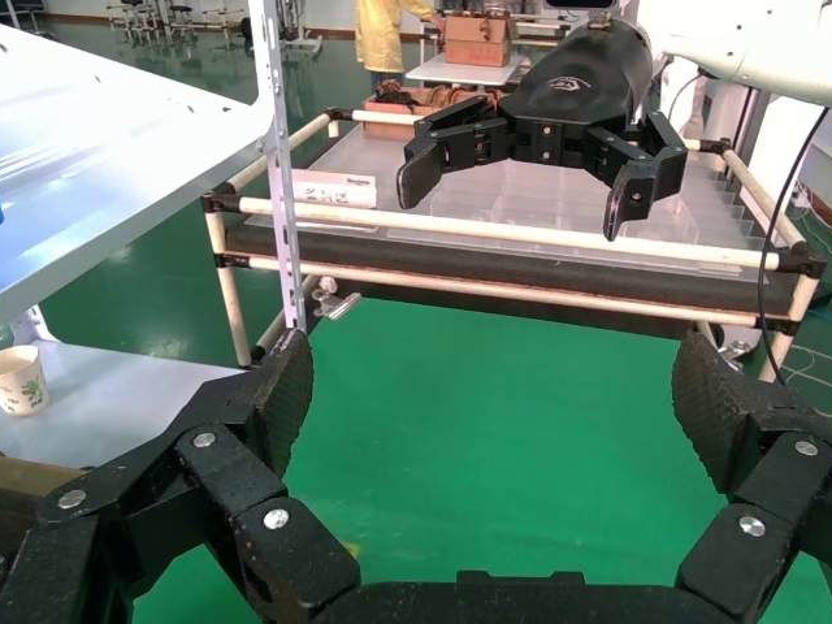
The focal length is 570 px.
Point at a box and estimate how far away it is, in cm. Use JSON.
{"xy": [481, 38], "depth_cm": 337.9}
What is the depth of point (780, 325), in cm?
94.9
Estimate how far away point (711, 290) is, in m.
0.97
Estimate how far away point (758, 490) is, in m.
0.09
